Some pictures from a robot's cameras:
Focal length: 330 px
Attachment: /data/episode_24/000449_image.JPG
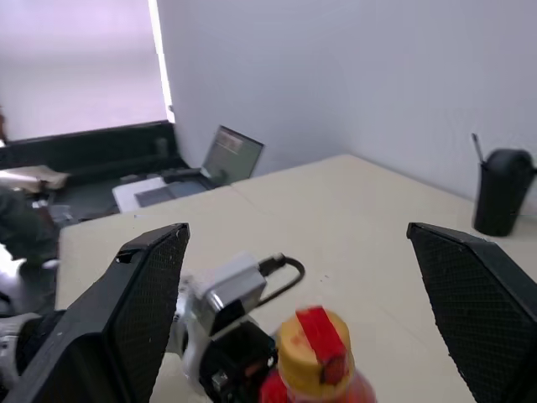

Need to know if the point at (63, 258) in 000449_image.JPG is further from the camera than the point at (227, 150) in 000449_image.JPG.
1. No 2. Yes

1. No

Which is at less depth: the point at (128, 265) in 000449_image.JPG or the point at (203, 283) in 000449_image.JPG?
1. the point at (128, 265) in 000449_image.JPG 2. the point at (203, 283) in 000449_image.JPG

1. the point at (128, 265) in 000449_image.JPG

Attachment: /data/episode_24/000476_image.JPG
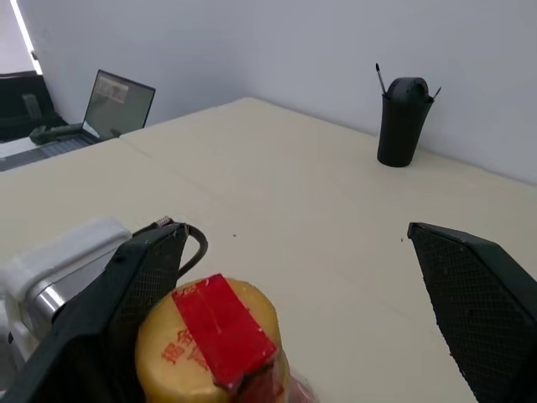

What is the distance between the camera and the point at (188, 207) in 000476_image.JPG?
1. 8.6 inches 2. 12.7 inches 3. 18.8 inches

3. 18.8 inches

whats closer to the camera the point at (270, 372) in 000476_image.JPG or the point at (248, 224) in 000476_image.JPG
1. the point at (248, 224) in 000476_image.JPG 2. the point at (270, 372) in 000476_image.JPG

2. the point at (270, 372) in 000476_image.JPG

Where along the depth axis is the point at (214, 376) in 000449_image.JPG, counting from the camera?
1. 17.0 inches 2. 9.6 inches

2. 9.6 inches

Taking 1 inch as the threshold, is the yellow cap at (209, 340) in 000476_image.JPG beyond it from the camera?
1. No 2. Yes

2. Yes

